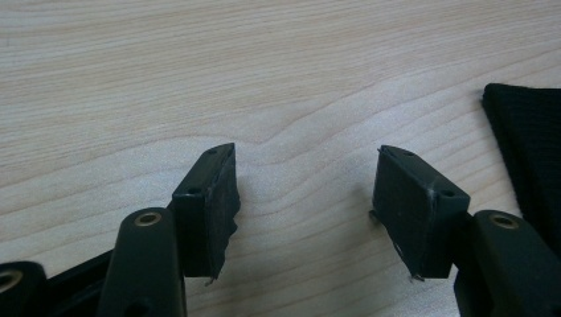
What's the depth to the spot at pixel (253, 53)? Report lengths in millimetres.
About 138 millimetres from the camera.
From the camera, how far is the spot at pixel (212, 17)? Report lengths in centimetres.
15 centimetres or so.
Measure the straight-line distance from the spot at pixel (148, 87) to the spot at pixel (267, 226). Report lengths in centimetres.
Roughly 8 centimetres.
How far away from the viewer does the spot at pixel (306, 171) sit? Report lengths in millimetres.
Around 114 millimetres.
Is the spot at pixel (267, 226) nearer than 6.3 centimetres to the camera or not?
Nope.
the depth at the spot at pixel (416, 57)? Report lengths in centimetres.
Close to 14 centimetres.
